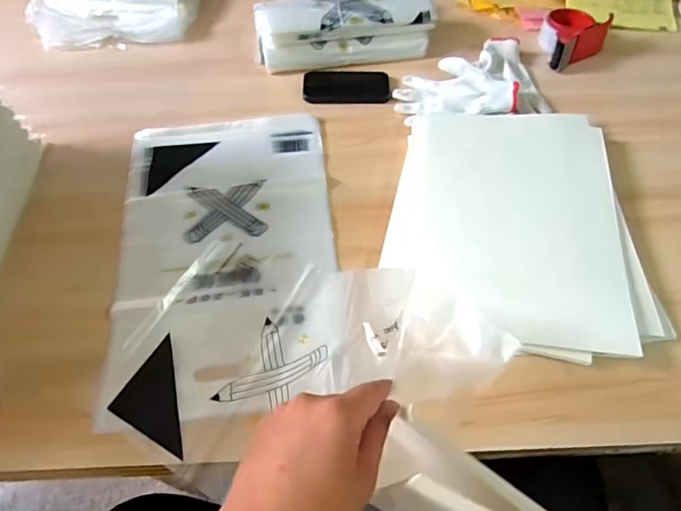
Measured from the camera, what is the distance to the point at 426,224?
66.7cm

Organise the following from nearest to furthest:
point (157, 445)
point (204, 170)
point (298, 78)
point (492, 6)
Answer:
point (157, 445)
point (204, 170)
point (298, 78)
point (492, 6)

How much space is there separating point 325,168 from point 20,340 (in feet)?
1.560

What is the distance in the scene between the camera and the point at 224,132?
0.785m

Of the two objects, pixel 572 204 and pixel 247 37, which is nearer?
pixel 572 204

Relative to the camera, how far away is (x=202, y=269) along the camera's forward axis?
63.6 centimetres

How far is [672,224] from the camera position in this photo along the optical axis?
715mm

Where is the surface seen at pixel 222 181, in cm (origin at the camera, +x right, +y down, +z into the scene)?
(-17.8, -11.1, 72.7)

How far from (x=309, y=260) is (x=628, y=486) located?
3.407 ft

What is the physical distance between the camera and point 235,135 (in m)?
0.782

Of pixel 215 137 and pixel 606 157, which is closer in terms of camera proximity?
pixel 606 157

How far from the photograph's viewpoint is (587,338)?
0.563 metres

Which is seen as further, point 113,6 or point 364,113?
point 113,6

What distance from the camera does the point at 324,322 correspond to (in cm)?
57.4

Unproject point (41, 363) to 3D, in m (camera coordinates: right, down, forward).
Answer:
(-0.362, 0.131, 0.586)

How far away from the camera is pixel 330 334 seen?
0.565m

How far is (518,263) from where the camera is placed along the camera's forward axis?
24.85 inches

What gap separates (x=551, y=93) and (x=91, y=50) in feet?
2.766

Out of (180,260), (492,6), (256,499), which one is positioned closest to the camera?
(256,499)

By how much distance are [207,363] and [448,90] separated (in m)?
0.580

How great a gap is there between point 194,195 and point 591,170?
0.580 meters

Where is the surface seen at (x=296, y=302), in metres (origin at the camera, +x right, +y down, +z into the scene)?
(-0.055, 0.059, 0.604)

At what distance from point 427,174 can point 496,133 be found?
0.153 meters
